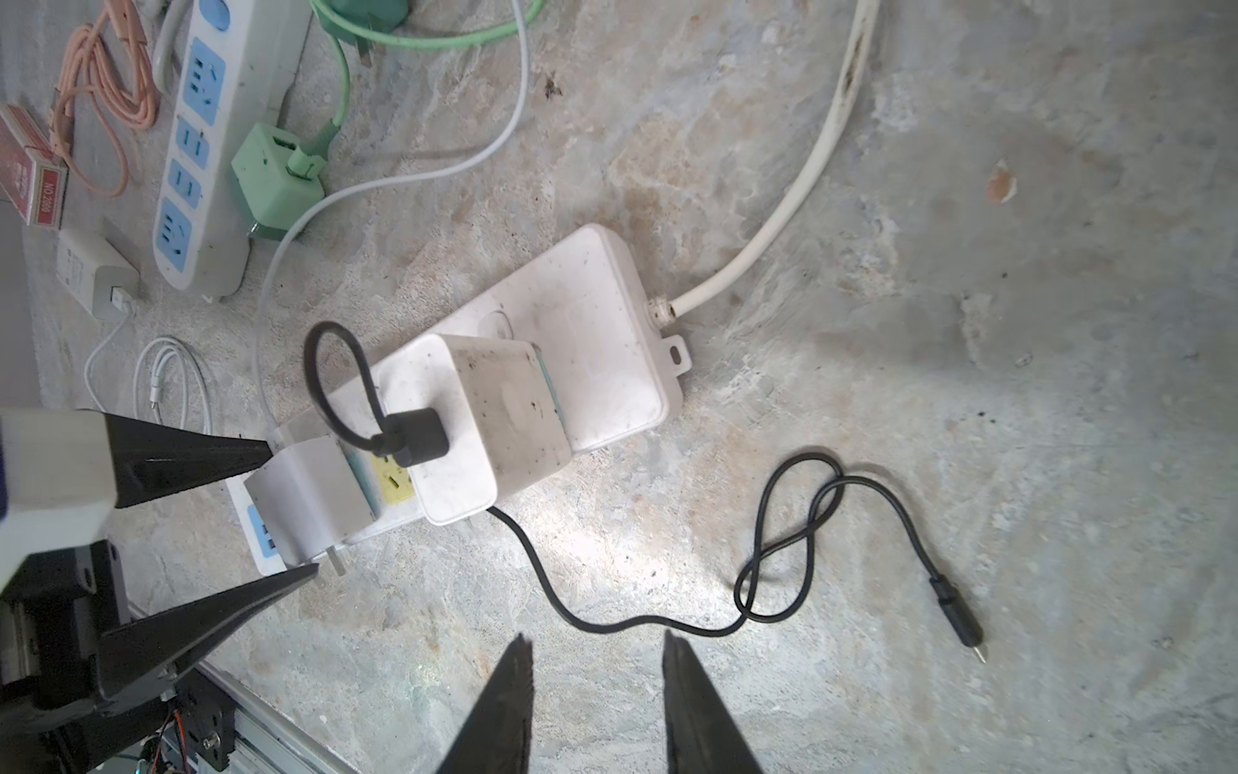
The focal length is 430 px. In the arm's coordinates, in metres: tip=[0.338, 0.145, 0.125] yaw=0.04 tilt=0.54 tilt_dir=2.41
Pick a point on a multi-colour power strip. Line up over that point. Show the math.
Multi-colour power strip: at (247, 36)
Spot straight below the gripper: (699, 506)
Offset right in the image ≈ -0.244 m
Offset up in the image ≈ 0.226 m
Image right, in the arm's axes = (cos(yaw), sin(yaw)) = (cos(0.04), sin(0.04)) = (0.999, 0.040)
Image up, in the arm's axes = (-sin(yaw), cos(yaw)) = (-0.040, 0.999)
Move = offset right * image right + offset up * image up = -0.244 * (0.999, 0.040) + 0.226 * (-0.040, 0.999) = (-0.253, 0.216) m
Goal = tip + move = (0.338, 0.145) + (-0.253, 0.216) = (0.085, 0.361) m
Length of the move = sqrt((-0.253)^2 + 0.216^2) = 0.333 m
Lined up already (within 0.02 m)? 0.333 >= 0.02, so no
